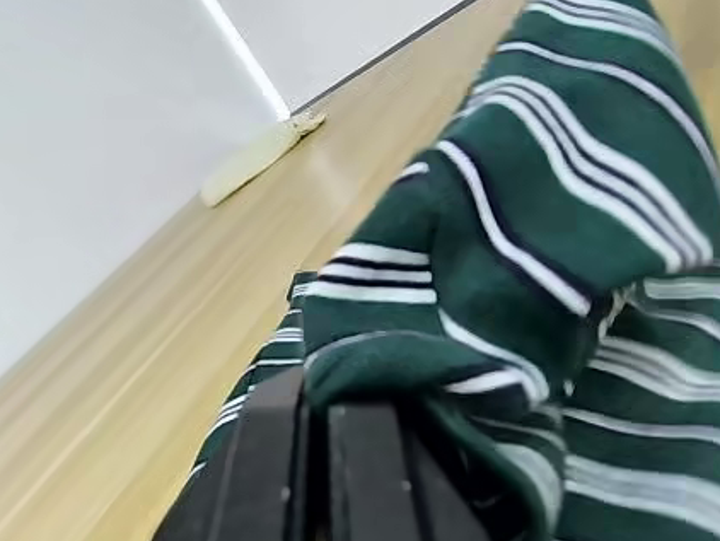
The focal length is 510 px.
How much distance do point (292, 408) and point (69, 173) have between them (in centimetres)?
78.1

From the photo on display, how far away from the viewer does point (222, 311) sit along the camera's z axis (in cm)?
41.7

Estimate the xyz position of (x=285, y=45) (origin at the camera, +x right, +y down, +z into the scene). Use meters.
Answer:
(-0.136, -0.400, 0.961)

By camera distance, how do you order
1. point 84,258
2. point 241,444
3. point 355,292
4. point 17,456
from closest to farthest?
point 241,444
point 355,292
point 17,456
point 84,258

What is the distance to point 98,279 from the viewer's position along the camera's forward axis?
0.727 meters

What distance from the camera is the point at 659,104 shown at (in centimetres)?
12.7

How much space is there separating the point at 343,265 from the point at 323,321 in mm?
14

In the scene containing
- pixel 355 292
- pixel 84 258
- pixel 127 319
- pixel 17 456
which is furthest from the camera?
pixel 84 258

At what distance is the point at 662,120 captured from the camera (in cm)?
12.4

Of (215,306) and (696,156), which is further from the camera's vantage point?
(215,306)

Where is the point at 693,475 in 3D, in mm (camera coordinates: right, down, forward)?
(74, 46, 119)

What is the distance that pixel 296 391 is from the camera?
0.247 ft

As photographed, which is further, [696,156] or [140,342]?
[140,342]

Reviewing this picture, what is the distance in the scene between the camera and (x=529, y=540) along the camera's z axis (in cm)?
8.1

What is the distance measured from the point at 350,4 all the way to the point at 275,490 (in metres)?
0.944

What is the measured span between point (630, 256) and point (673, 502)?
0.185ft

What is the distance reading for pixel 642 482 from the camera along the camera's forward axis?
11.9 centimetres

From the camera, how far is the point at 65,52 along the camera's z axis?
29.20 inches

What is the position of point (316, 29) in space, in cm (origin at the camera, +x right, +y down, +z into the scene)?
(-7.8, -41.0, 93.0)

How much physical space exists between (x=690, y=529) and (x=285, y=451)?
9.8 centimetres

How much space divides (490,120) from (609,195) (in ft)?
0.092

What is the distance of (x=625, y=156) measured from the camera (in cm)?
11.3

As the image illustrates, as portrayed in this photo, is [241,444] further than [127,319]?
No
